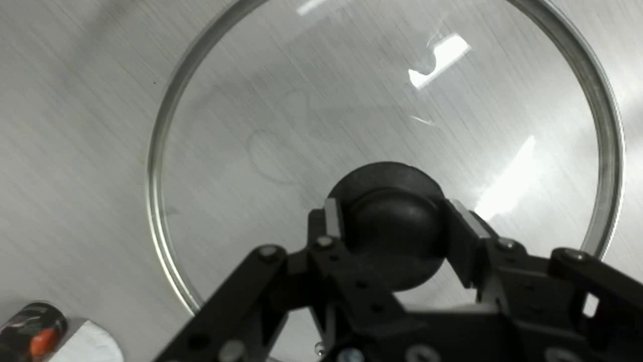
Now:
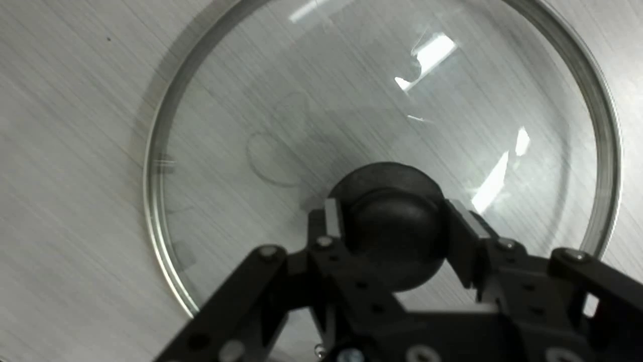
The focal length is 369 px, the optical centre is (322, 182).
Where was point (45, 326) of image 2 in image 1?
[91, 286]
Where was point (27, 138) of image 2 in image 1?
[91, 148]
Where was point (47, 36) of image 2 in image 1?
[112, 79]
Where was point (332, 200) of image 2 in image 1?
on the gripper
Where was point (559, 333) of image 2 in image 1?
on the gripper
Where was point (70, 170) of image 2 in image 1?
[120, 172]
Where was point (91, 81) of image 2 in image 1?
[141, 111]
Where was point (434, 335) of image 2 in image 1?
on the gripper
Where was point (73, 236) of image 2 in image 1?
[118, 220]
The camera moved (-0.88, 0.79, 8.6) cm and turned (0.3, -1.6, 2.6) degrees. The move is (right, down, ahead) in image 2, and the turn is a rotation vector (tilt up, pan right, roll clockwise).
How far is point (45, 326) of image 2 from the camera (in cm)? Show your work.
In image 1: (91, 286)
Lens distortion: small
Corrected for the turn = (91, 286) rotated by (-0.3, 1.6, -2.6) degrees = (110, 296)
Parallax in x = 110 - 45 = 65 px
Pixels from centre = 110 - 322 = -212 px
Depth = (focal length · move right - pixels from centre · move ahead) / parallax = (369 · (-0.88) - (-212) · 8.6) / 65 = (-324.72 - (-1823.2)) / 65 = 1498.48 / 65 = 23.1 cm
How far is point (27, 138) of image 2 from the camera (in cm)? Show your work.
In image 1: (91, 148)
Lens distortion: small
Corrected for the turn = (91, 148) rotated by (-0.3, 1.6, -2.6) degrees = (104, 161)
Parallax in x = 104 - 27 = 77 px
Pixels from centre = 104 - 322 = -218 px
Depth = (focal length · move right - pixels from centre · move ahead) / parallax = (369 · (-0.88) - (-218) · 8.6) / 77 = (-324.72 - (-1874.8)) / 77 = 1550.08 / 77 = 20.1 cm
